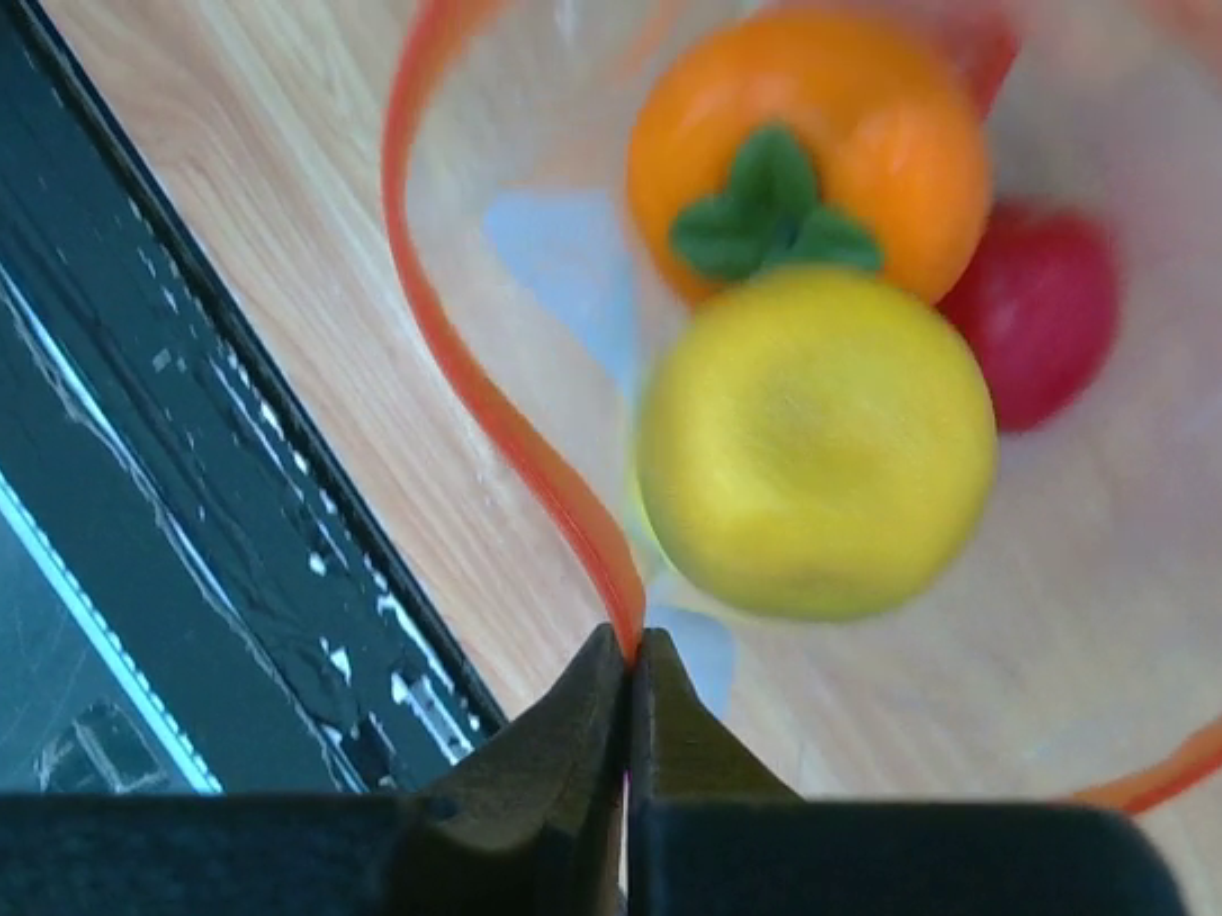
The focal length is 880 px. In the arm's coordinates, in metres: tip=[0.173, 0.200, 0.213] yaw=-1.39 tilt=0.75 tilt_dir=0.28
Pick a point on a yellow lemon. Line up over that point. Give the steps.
Yellow lemon: at (815, 437)
Spot straight below the gripper: (696, 524)
Error right in the image: about 0.032 m
Error up in the image: about 0.036 m
Image right, in the arm's axes = (cos(yaw), sin(yaw)) = (cos(-1.39), sin(-1.39)) = (0.180, -0.984)
Image up, in the arm's axes = (-sin(yaw), cos(yaw)) = (0.984, 0.180)
Move = error right * image right + error up * image up = 0.032 * (0.180, -0.984) + 0.036 * (0.984, 0.180) = (0.041, -0.025) m
Goal = tip + move = (0.173, 0.200) + (0.041, -0.025) = (0.214, 0.175) m
Length of the move = sqrt(0.041^2 + (-0.025)^2) = 0.048 m
Lined up before the move (within 0.02 m)? 0.048 >= 0.02, so no
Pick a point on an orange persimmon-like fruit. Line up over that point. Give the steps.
Orange persimmon-like fruit: at (885, 122)
Spot straight below the gripper: (696, 524)
Error right in the image: about 0.048 m
Error up in the image: about 0.102 m
Image right, in the arm's axes = (cos(yaw), sin(yaw)) = (cos(-1.39), sin(-1.39)) = (0.180, -0.984)
Image up, in the arm's axes = (-sin(yaw), cos(yaw)) = (0.984, 0.180)
Move = error right * image right + error up * image up = 0.048 * (0.180, -0.984) + 0.102 * (0.984, 0.180) = (0.109, -0.029) m
Goal = tip + move = (0.173, 0.200) + (0.109, -0.029) = (0.282, 0.171) m
Length of the move = sqrt(0.109^2 + (-0.029)^2) = 0.113 m
Lined up before the move (within 0.02 m)? 0.113 >= 0.02, so no
